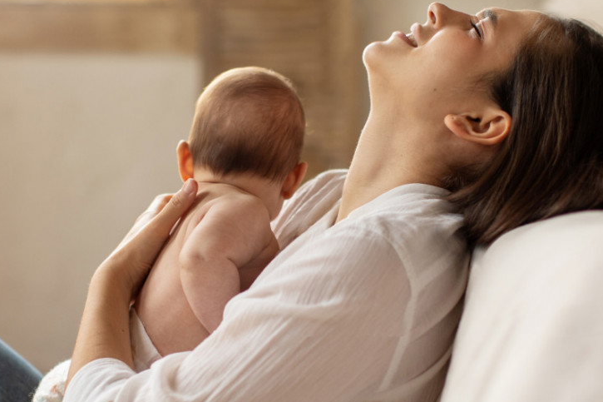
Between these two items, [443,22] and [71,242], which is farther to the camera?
[71,242]

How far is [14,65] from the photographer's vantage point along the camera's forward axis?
2.61 metres

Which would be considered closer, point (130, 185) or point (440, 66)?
point (440, 66)

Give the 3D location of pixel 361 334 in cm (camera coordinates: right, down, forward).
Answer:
(5, 11, 67)

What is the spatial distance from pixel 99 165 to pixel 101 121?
0.13 m

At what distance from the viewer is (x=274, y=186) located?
1152 mm

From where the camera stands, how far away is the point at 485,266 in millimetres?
708

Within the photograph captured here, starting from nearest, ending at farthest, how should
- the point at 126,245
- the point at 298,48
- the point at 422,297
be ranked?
the point at 422,297, the point at 126,245, the point at 298,48

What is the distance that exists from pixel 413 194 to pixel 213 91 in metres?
0.41

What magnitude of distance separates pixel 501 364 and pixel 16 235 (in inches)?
90.0

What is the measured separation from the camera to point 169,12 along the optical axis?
260 cm

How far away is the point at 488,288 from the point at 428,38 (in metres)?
0.39

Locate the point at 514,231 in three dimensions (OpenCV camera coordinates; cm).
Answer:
(19, 3, 72)

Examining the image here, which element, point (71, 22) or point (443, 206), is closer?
point (443, 206)

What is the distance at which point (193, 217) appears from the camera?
3.37 feet

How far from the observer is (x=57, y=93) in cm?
262

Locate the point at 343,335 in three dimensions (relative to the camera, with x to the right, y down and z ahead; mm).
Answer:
(34, 106, 662)

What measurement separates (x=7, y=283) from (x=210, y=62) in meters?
0.93

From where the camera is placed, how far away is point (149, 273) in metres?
1.04

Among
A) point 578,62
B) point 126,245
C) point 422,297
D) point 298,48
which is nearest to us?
point 422,297

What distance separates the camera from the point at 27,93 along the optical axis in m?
2.61

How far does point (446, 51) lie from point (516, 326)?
0.42 m

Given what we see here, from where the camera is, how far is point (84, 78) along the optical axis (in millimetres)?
2614
